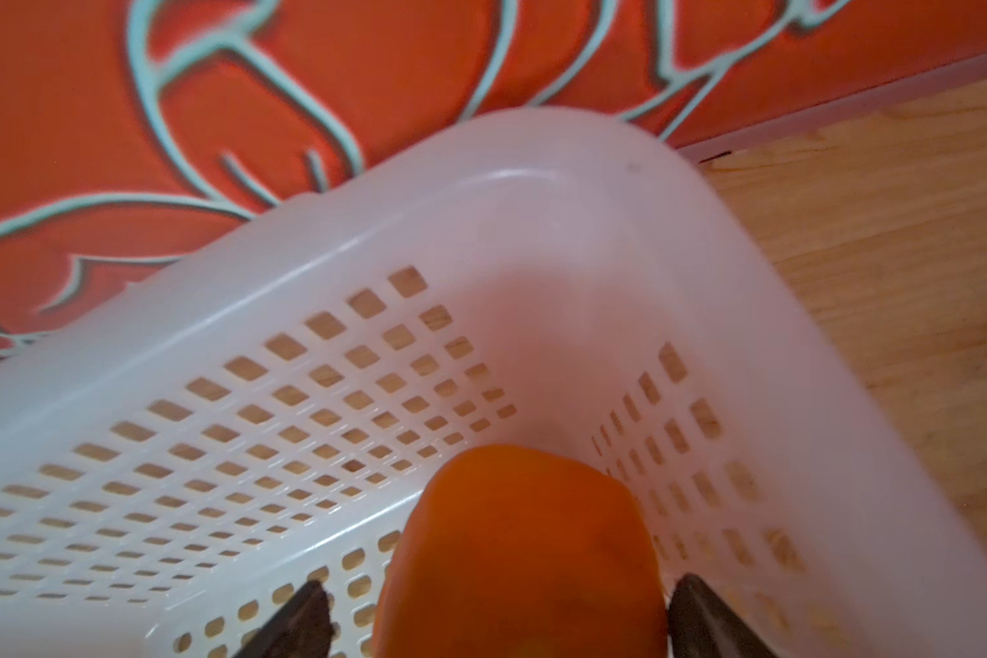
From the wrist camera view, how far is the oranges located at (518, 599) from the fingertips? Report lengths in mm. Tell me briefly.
The gap between the jaw tips and the oranges located at (518, 599) is about 6 millimetres.
